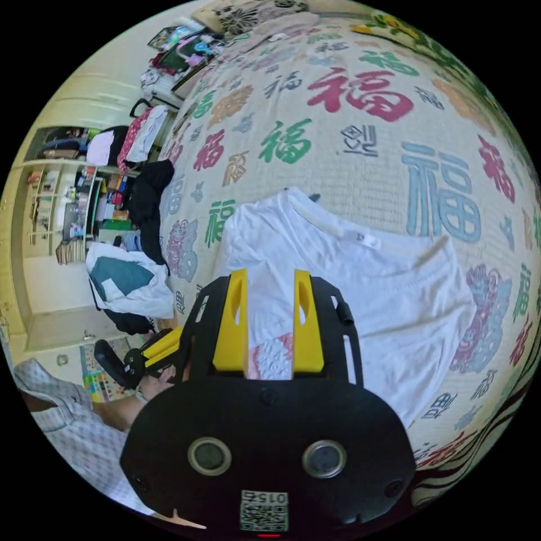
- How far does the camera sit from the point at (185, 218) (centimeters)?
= 35.8
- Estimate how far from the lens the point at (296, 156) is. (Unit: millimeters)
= 200
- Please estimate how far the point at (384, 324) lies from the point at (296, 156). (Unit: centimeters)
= 26.5
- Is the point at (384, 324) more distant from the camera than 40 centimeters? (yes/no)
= no
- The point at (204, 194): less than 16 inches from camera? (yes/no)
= yes
